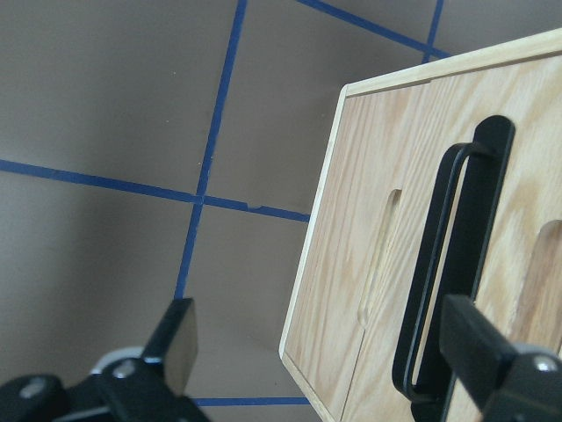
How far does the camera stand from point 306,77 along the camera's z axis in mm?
446

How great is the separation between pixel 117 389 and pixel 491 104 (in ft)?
0.857

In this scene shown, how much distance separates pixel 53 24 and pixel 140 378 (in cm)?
37.4

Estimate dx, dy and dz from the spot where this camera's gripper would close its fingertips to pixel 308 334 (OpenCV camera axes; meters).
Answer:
(0.010, 0.092, 0.271)

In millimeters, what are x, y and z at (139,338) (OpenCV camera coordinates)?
(-157, 135, 432)

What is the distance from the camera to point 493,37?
1.711ft

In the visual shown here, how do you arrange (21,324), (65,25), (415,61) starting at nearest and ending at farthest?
(65,25) < (21,324) < (415,61)

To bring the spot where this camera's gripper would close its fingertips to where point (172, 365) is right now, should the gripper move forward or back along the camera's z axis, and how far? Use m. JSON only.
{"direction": "back", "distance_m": 0.044}

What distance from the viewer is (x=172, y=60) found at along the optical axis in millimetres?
397

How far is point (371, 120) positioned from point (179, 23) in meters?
0.206

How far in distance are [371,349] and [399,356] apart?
7.8 centimetres

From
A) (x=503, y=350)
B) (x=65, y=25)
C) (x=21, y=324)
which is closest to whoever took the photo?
(x=503, y=350)

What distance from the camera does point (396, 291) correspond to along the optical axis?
1.028 feet

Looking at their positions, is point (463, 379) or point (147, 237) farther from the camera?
point (147, 237)

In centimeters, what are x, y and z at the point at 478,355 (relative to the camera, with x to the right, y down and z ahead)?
(5.4, 4.1, 11.6)

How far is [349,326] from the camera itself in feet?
1.197

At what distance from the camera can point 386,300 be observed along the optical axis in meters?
0.321

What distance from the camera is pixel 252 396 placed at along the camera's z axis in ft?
1.609

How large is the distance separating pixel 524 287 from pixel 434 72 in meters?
0.180

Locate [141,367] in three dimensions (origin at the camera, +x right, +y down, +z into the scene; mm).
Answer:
(-36, 39, 101)

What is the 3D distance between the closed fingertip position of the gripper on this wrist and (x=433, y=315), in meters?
0.126

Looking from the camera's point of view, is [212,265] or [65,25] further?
[212,265]

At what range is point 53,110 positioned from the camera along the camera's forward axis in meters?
0.370

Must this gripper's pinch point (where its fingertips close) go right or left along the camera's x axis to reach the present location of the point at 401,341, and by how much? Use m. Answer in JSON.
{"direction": "right", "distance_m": 0.059}

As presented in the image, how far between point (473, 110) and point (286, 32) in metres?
0.234

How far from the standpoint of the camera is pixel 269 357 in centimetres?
48.9
